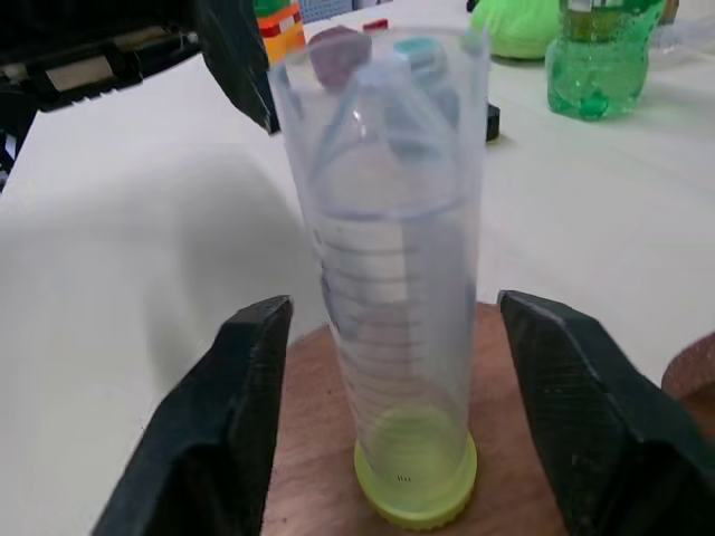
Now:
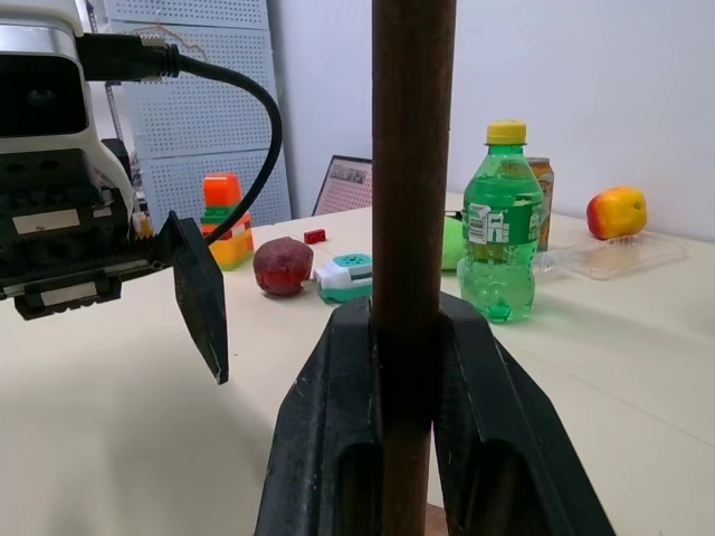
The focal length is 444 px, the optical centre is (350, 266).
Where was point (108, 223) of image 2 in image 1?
out of view
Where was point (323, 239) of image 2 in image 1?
[385, 29]
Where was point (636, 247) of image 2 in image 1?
out of view
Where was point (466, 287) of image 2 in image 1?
[555, 77]
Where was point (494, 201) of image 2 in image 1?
out of view
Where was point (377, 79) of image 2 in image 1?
out of view
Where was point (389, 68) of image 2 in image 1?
moved
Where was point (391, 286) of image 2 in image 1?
moved
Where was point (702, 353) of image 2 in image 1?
out of view
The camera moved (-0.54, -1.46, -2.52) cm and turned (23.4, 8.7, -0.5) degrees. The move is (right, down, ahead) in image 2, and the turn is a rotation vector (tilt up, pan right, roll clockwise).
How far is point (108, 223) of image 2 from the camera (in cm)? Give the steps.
In image 1: out of view, so can't triangulate
Depth: about 16.6 cm
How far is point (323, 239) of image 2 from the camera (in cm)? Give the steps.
In image 1: (385, 29)
Lens distortion: small
Without the rotation = (385, 29) rotated by (-23.4, -8.7, 0.5) degrees = (317, 230)
Shift in y = 230 - 239 = -9 px, too small to triangulate
Depth: about 67.0 cm
